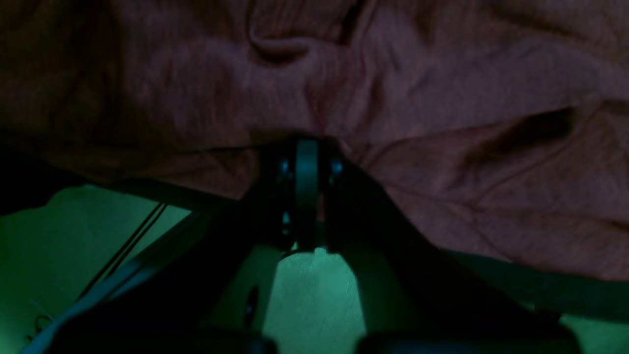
3D distance between the spot at pixel (560,58) and the spot at pixel (47,91): 9 inches.
estimated 3D distance, the spot at pixel (482,59) to the spot at pixel (155,188): 6 inches.
proximity winner the spot at pixel (147,73) vs the spot at pixel (155,188): The spot at pixel (147,73).
the spot at pixel (560,58) distance to camera: 4 inches.
camera-to-spot at pixel (482,59) distance: 4 inches.
depth of the spot at pixel (47,91): 5 inches.
